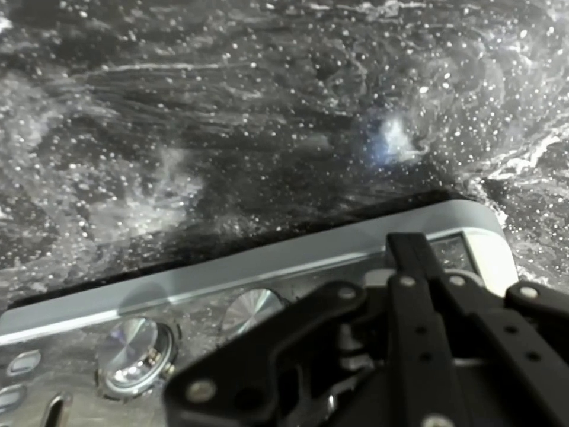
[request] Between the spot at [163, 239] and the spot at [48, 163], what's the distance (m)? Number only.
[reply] 0.056
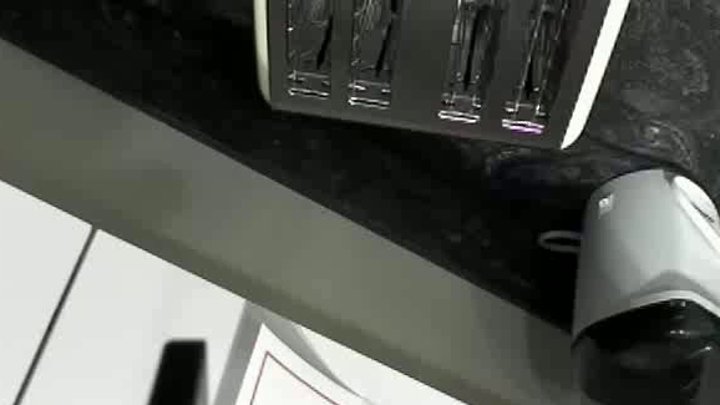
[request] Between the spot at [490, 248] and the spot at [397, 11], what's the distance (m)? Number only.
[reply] 0.411
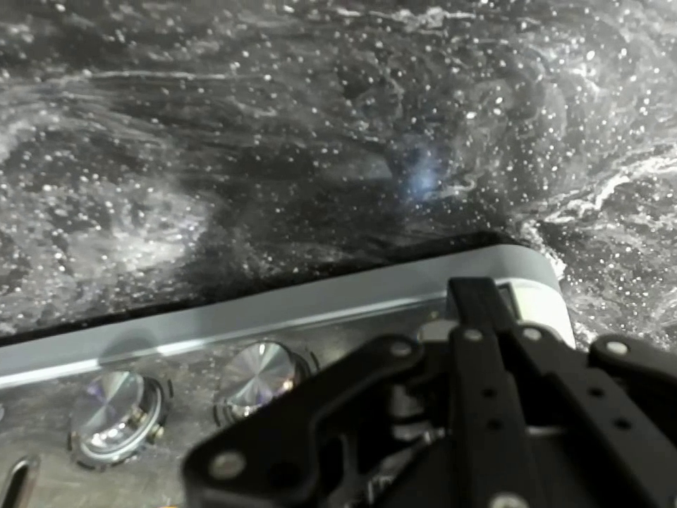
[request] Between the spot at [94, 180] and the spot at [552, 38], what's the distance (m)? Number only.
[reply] 0.148
